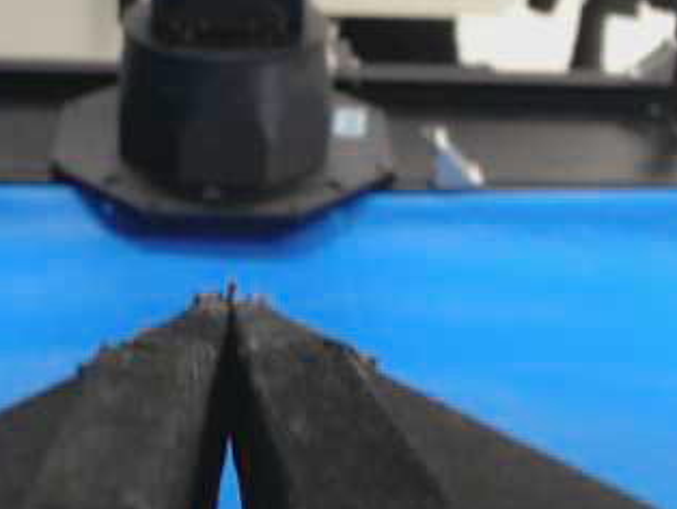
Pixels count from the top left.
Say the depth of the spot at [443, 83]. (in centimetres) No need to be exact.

The spot at [443, 83] sits about 88 cm away.

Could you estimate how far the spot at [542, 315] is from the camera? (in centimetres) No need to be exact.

I'd estimate 68 cm.

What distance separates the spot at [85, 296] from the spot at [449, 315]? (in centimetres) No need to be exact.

Somewhere around 18 cm.

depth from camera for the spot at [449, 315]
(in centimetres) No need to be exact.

The camera is 68 cm from the spot at [449, 315].

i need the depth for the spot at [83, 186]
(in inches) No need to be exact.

I'd say 29 in.

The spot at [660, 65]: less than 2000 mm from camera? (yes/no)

Yes

